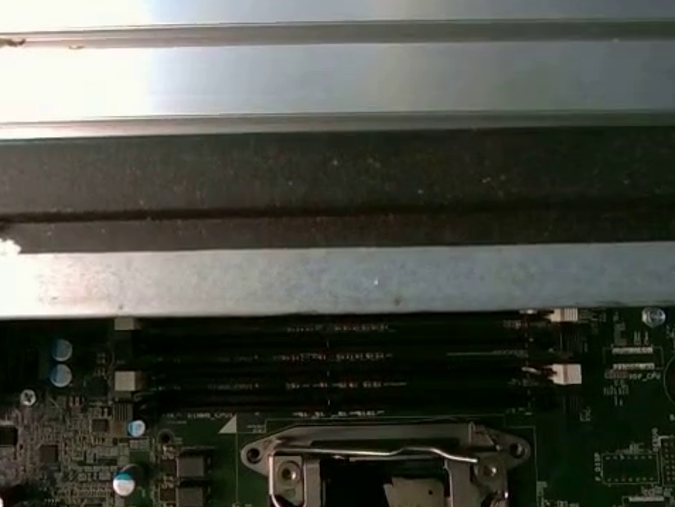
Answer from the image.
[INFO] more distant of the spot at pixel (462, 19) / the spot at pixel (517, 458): The spot at pixel (462, 19).
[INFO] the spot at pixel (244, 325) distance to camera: 20.1 centimetres.
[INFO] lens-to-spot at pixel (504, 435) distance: 20.2 centimetres.
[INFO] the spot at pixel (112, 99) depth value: 23.4 centimetres.
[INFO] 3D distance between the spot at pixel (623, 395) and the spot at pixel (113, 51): 24.4 centimetres.
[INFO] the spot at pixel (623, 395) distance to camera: 20.6 centimetres.
